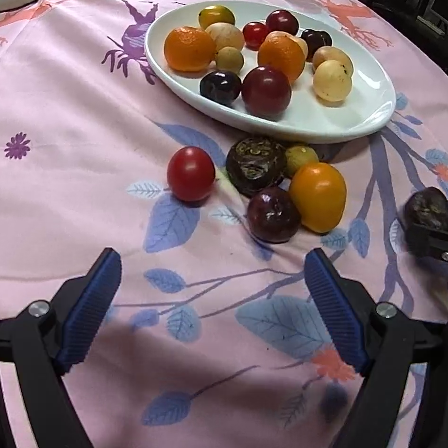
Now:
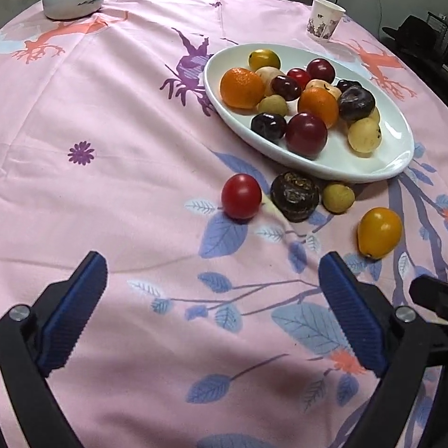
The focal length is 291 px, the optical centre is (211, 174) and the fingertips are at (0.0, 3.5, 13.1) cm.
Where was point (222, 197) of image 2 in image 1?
[168, 177]
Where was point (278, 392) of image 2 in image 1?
[251, 409]
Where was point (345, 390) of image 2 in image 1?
[332, 403]
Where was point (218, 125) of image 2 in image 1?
[163, 93]
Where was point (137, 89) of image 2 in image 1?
[78, 67]
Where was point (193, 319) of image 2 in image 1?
[141, 329]
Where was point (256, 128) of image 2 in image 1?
[205, 90]
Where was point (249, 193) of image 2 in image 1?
[198, 169]
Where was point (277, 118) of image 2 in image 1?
[229, 76]
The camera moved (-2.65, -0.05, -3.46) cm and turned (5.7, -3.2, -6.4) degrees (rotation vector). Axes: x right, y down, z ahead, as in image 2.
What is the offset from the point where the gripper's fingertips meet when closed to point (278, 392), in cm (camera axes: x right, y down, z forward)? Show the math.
Same point in image 1: (251, 409)
Lens distortion: too large to triangulate
Estimated depth ≈ 12.3 cm
Right of the camera ≈ 3.7 cm
Down from the camera ≈ 12.0 cm
Offset = (right, down, depth) - fingertips = (3.7, 12.0, 12.3) - (0.0, 3.5, 13.1) = (3.7, 8.5, -0.8) cm
Between the fingers? no
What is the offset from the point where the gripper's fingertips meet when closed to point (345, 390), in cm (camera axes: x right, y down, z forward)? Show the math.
Same point in image 1: (332, 403)
Lens distortion: too large to triangulate
Estimated depth ≈ 11.3 cm
Right of the camera ≈ 7.3 cm
Down from the camera ≈ 11.8 cm
Offset = (right, down, depth) - fingertips = (7.3, 11.8, 11.3) - (0.0, 3.5, 13.1) = (7.3, 8.3, -1.8) cm
Between the fingers? no
